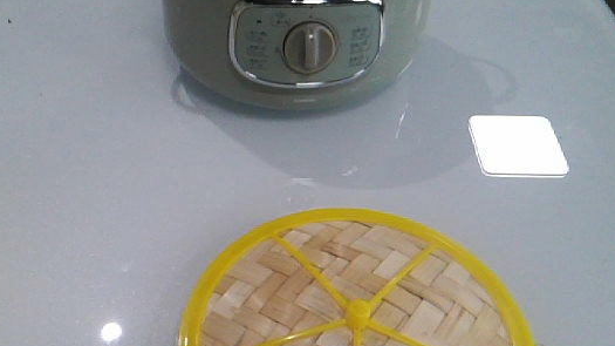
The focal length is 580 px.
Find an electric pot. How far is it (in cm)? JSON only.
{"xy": [278, 39], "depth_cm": 44.1}
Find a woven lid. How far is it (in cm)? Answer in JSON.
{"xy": [316, 280], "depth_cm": 36.7}
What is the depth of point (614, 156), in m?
0.489
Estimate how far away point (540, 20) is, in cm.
62.3
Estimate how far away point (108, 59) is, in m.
0.584
